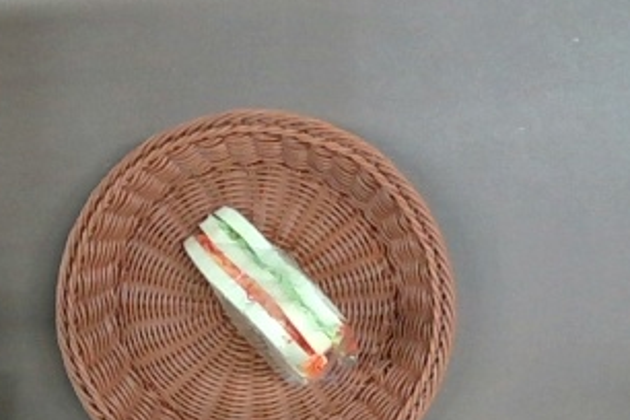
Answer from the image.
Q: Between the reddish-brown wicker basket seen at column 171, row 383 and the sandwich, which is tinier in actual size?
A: The sandwich.
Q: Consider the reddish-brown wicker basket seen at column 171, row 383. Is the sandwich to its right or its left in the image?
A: Right.
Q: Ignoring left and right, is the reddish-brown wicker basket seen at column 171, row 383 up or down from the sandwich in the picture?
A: Down.
